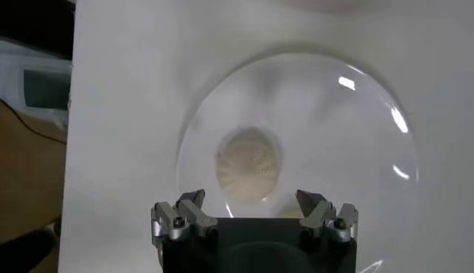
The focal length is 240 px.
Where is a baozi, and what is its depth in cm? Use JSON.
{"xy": [248, 165], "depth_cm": 32.2}
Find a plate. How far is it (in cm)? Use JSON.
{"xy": [333, 111], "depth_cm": 32.4}
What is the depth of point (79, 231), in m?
0.320
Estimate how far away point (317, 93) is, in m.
0.321
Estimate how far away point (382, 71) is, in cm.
32.9
